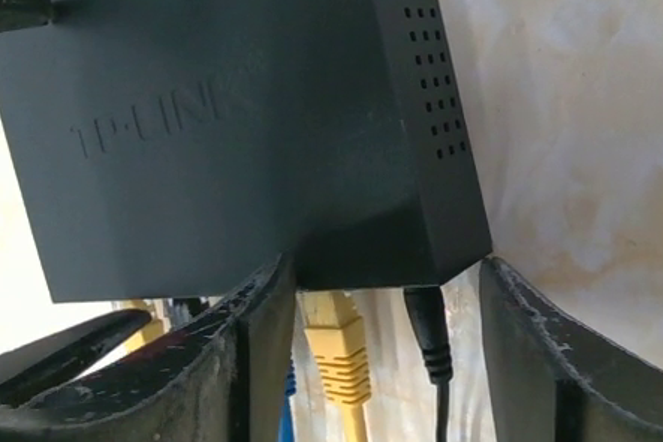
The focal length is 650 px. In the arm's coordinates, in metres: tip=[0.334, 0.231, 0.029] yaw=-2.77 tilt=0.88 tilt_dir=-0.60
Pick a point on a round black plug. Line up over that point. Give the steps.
Round black plug: at (425, 321)
Spot straight below the gripper: (387, 272)
Gap right in the picture ≈ 0.011 m
Gap up in the picture ≈ -0.010 m
Picture right, in the arm's axes = (cos(yaw), sin(yaw)) = (cos(-2.77), sin(-2.77)) = (-0.932, -0.363)
Picture up, in the arm's axes = (-sin(yaw), cos(yaw)) = (0.363, -0.932)
Move = gap right × picture right + gap up × picture up = 0.011 × (-0.932, -0.363) + (-0.010) × (0.363, -0.932) = (-0.014, 0.005) m
Target = tip + move = (0.334, 0.231) + (-0.014, 0.005) = (0.320, 0.236) m
Length of the move = √((-0.014)² + 0.005²) = 0.015 m
Already lined up (within 0.02 m)? 0.015 < 0.02, so yes
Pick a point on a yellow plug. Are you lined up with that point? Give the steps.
Yellow plug: at (335, 348)
Spot straight below the gripper: (387, 272)
Gap right in the picture ≈ -0.015 m
Gap up in the picture ≈ -0.023 m
Picture right, in the arm's axes = (cos(yaw), sin(yaw)) = (cos(-2.77), sin(-2.77)) = (-0.932, -0.363)
Picture up, in the arm's axes = (-sin(yaw), cos(yaw)) = (0.363, -0.932)
Move = gap right × picture right + gap up × picture up = -0.015 × (-0.932, -0.363) + (-0.023) × (0.363, -0.932) = (0.006, 0.027) m
Target = tip + move = (0.334, 0.231) + (0.006, 0.027) = (0.340, 0.258) m
Length of the move = √(0.006² + 0.027²) = 0.028 m
Lined up (within 0.02 m)? 0.028 ≥ 0.02, so no
